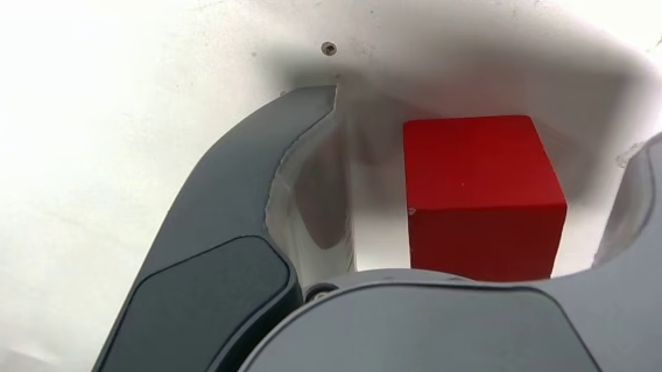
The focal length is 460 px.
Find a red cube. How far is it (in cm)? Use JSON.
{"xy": [484, 196], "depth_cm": 11.5}
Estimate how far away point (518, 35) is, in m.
0.129
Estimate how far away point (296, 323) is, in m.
0.061
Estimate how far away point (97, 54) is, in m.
0.144
